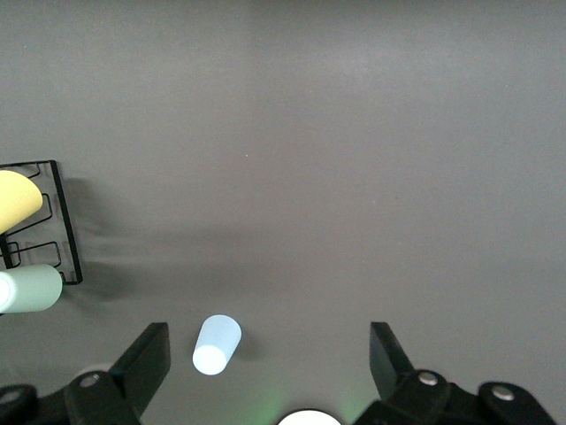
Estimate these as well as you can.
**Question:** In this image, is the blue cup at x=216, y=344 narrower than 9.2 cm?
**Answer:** Yes

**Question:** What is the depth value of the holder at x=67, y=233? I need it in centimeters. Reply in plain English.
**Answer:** The distance from the camera to the holder at x=67, y=233 is 60.9 cm.

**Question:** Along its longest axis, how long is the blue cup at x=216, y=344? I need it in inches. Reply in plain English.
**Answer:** The object referred to as the blue cup at x=216, y=344 is roughly 4.1 in long.

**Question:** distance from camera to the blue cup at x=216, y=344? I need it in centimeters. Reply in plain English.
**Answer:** From the viewpoint of this photo, the blue cup at x=216, y=344 is 56.4 cm away.

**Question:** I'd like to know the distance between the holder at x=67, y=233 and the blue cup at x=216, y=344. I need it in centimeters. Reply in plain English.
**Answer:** The blue cup at x=216, y=344 lies at a distance from the holder at x=67, y=233 of about 33.3 cm.

